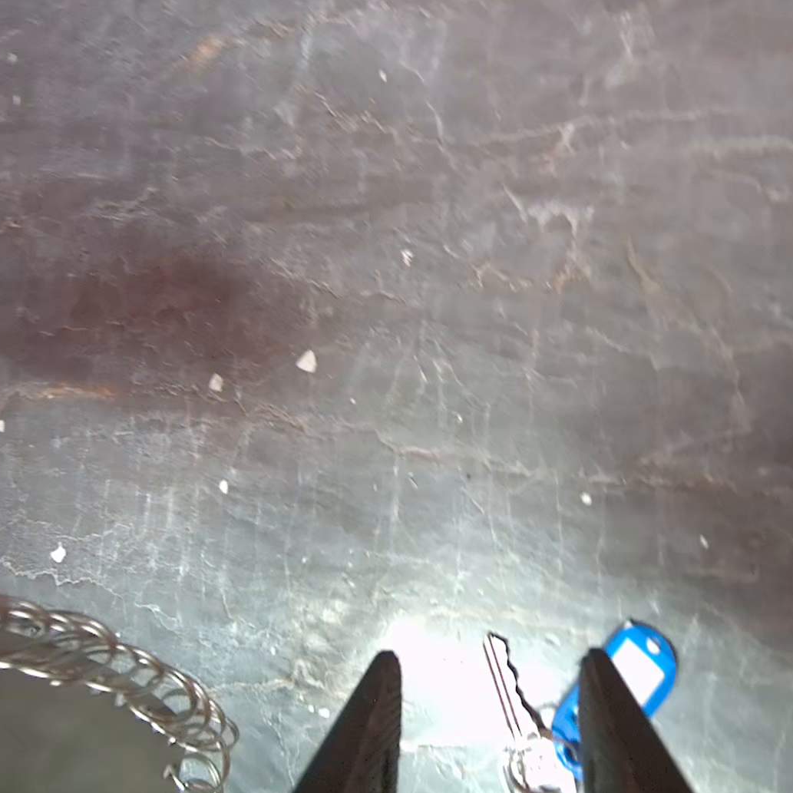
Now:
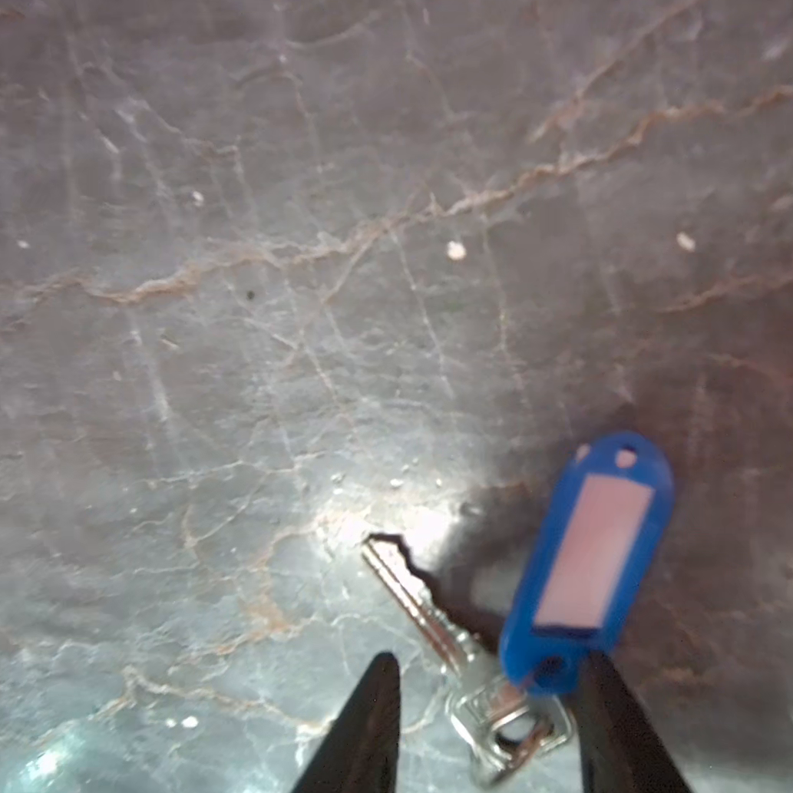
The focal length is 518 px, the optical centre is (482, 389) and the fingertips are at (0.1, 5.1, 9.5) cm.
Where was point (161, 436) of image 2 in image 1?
[386, 529]
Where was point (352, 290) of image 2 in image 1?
[525, 496]
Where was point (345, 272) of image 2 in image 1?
[524, 486]
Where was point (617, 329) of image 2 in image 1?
[659, 572]
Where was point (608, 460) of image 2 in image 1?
[640, 640]
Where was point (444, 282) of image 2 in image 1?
[575, 512]
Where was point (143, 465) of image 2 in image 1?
[367, 541]
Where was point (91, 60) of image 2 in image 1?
[430, 336]
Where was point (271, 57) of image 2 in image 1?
[522, 374]
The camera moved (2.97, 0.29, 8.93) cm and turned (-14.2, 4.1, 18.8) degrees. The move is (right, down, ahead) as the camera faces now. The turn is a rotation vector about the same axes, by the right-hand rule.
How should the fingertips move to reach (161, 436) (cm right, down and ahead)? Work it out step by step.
Match in image 1: (386, 529)
Lens distortion: small
Without the rotation = (386, 529) rotated by (14.2, -4.1, -18.8) degrees = (381, 429)
Disparity in x = 381 - 161 = 220 px
Pixels from centre = 381 - 482 = -101 px
Depth = (focal length × move right - pixels from centre × move ahead) / disparity = (518 × 2.97 - (-101) × 8.93) / 220 = (1538.46 - (-901.93)) / 220 = 2440.39 / 220 = 11.1 cm
Right of the camera = (x - centre x) × depth / focal length = (161 - 482) × 11.1 / 518 = -6.9 cm
Down from the camera = (y - centre y) × depth / focal length = (436 - 389) × 11.1 / 518 = 1.0 cm
From the fingertips = (right, down, depth) - fingertips = (-6.9, 1.0, 11.1) - (0.1, 5.1, 9.5) = (-7.0, -4.1, 1.6) cm
If I closed now, would that point be between the fingertips? no
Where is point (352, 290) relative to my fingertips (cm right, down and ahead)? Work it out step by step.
Match in image 1: (525, 496)
Lens distortion: small
Without the rotation = (525, 496) rotated by (14.2, -4.1, -18.8) degrees = (499, 355)
Disparity in x = 499 - 352 = 147 px
Pixels from centre = 499 - 482 = 17 px
Depth = (focal length × move right - pixels from centre × move ahead) / disparity = (518 × 2.97 - 17 × 8.93) / 147 = (1538.46 - 151.81) / 147 = 1386.65 / 147 = 9.4 cm
Right of the camera = (x - centre x) × depth / focal length = (352 - 482) × 9.4 / 518 = -2.4 cm
Down from the camera = (y - centre y) × depth / focal length = (290 - 389) × 9.4 / 518 = -1.8 cm
From the fingertips = (right, down, depth) - fingertips = (-2.4, -1.8, 9.4) - (0.1, 5.1, 9.5) = (-2.5, -6.9, -0.1) cm
If I closed now, would that point be between the fingertips? no
